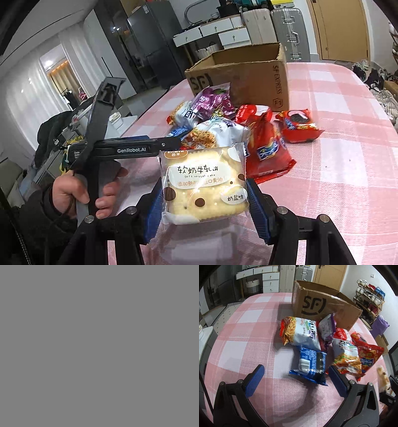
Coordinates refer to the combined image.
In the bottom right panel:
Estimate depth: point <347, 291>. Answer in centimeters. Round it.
around 185 cm
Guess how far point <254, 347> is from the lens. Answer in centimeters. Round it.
around 20 cm
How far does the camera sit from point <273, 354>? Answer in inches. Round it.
around 8 in
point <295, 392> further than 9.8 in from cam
nope
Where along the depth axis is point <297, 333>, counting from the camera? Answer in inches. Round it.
around 7 in
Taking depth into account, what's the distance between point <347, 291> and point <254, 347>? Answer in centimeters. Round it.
around 323 cm
